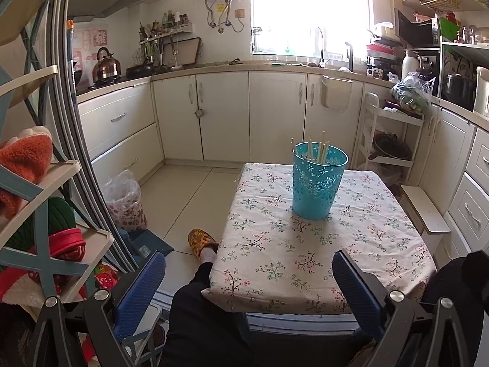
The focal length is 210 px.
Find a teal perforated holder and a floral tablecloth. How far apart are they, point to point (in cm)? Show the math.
Teal perforated holder: at (319, 183), depth ≈ 42.3 cm
Floral tablecloth: at (316, 264), depth ≈ 37.8 cm
Difference across the image ≈ 16.3 cm
Depth difference = 42.3 - 37.8 = 4.5 cm
Straight-line distance = sqrt(difference across the image^2 + depth difference^2) = sqrt(16.3^2 + 4.5^2) = 16.9 cm
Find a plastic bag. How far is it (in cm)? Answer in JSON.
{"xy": [126, 200], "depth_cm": 88.8}
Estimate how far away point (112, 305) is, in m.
0.061
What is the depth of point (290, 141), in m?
1.369
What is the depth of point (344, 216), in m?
0.496
